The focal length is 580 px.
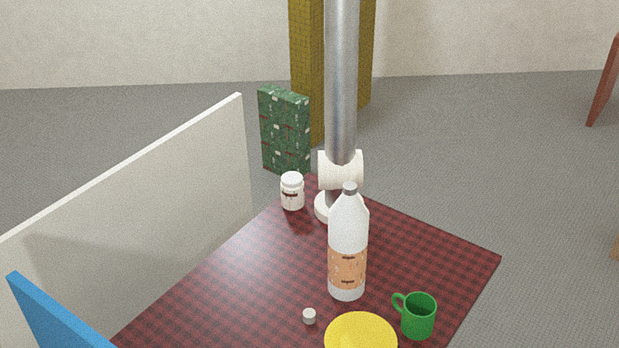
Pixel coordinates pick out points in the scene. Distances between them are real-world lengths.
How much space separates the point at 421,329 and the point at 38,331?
75.8 centimetres

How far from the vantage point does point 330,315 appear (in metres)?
1.31

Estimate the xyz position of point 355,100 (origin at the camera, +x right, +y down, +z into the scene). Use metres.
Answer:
(0.111, -0.177, 1.390)

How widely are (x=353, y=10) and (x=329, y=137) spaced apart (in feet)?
1.04

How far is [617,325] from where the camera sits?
2373mm

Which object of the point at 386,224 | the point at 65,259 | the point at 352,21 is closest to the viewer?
the point at 352,21

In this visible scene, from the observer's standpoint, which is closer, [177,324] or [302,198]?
[177,324]

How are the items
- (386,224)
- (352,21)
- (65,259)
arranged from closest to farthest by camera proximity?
(352,21), (65,259), (386,224)

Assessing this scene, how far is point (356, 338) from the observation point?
125.7cm

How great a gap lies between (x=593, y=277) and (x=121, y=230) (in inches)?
81.79

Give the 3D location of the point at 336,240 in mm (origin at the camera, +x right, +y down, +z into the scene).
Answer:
(58, 143, 1237)

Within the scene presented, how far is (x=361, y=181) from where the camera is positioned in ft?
4.82

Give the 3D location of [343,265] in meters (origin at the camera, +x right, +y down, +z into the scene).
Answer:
(0.075, 0.202, 1.272)

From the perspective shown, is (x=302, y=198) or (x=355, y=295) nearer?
(x=355, y=295)

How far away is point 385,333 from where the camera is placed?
1258 millimetres

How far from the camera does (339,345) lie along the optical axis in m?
1.24

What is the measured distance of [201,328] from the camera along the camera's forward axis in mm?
1289

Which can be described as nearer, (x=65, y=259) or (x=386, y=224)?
(x=65, y=259)

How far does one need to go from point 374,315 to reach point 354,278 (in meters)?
0.09

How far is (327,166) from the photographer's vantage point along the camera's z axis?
1457 millimetres

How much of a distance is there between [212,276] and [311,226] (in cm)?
29.8

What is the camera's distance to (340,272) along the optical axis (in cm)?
128.8

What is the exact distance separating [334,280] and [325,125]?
381mm
